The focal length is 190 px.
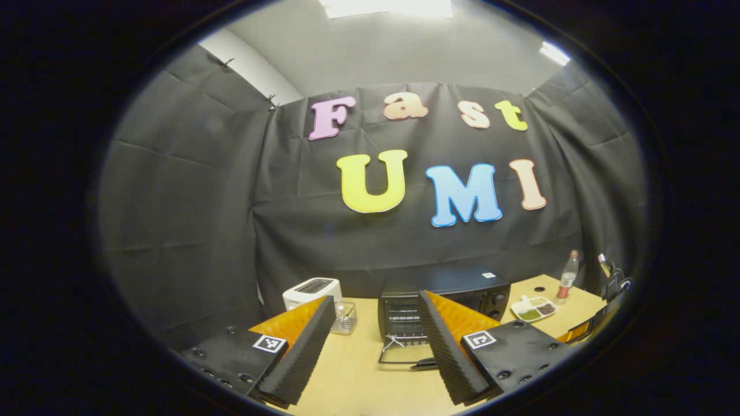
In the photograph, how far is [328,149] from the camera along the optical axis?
93.4 centimetres

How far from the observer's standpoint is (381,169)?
86.4 centimetres

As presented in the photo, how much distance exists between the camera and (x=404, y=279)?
516 mm

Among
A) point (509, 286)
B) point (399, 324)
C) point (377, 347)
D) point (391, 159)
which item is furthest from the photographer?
point (391, 159)

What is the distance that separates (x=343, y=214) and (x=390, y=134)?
0.53 metres

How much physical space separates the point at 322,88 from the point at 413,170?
2.08 m

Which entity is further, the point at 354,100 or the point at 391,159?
the point at 354,100

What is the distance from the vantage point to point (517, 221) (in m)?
0.68

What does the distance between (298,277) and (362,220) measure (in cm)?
46.6

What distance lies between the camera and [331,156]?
91.9 cm

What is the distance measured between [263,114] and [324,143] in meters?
0.61

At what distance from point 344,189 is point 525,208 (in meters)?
0.92

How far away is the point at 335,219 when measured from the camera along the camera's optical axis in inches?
32.87

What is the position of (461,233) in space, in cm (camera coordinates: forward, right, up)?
(73.3, 39.8, -10.9)

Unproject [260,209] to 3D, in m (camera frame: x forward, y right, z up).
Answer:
(0.845, -0.573, 0.010)

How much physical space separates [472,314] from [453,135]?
38.89 inches

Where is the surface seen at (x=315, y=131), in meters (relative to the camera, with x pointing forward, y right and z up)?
(0.989, -0.332, 0.547)

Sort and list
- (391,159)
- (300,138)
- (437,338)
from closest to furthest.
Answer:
(437,338) < (391,159) < (300,138)

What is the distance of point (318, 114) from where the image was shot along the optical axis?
101.7 cm

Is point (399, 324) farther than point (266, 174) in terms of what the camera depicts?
No

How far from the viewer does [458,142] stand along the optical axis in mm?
822

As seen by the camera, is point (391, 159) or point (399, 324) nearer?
point (399, 324)

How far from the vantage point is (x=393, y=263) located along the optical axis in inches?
30.10
